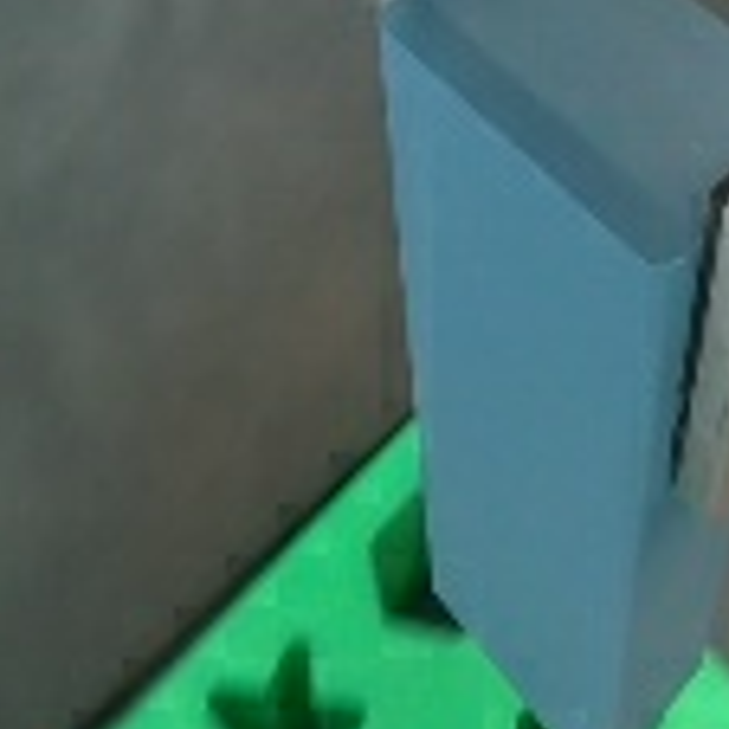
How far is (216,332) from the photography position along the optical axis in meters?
0.437

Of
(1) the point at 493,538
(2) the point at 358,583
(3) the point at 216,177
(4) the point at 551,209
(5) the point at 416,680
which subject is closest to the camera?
(4) the point at 551,209

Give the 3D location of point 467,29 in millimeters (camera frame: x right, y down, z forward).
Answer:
(14, -32, 132)

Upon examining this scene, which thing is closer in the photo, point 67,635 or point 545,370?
point 545,370

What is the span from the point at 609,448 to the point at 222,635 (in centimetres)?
26.1

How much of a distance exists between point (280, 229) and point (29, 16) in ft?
0.362

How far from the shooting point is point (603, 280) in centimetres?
11.5

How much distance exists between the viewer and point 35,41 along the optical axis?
1.353ft

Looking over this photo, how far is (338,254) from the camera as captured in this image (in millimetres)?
458

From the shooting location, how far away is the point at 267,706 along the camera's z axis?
36.3cm

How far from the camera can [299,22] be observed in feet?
1.488

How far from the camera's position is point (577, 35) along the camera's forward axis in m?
0.130

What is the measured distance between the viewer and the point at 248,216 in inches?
17.44

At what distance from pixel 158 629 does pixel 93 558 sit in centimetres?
3.3

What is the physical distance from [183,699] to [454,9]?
0.266 m

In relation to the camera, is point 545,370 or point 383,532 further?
point 383,532

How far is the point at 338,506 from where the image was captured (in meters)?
0.392

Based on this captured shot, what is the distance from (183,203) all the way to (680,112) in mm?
332

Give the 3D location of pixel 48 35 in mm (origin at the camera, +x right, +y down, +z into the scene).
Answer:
(-117, -92, 414)

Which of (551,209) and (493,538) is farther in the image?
(493,538)

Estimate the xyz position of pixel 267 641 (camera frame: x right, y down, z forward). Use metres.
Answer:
(-0.034, 0.075, 0.366)

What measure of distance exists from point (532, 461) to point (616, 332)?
34 millimetres

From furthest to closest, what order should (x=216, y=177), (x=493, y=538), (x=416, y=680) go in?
1. (x=216, y=177)
2. (x=416, y=680)
3. (x=493, y=538)
